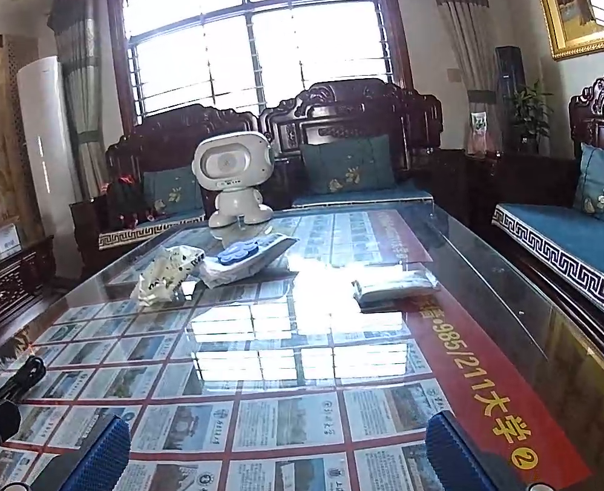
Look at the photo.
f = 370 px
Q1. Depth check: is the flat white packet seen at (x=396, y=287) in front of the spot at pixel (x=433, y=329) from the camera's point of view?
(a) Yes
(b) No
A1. (b)

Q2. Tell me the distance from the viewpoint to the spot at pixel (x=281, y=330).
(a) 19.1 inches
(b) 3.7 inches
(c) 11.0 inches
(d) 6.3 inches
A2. (a)

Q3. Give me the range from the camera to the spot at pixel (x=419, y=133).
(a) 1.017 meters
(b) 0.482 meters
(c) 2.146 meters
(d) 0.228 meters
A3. (c)

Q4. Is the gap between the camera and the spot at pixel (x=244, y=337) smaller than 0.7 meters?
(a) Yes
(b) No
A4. (a)

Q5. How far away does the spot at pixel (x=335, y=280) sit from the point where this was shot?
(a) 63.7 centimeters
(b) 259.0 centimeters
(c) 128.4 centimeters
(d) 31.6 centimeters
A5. (a)

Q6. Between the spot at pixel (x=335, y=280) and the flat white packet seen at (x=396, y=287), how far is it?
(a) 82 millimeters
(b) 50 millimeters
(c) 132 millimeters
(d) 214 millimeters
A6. (c)

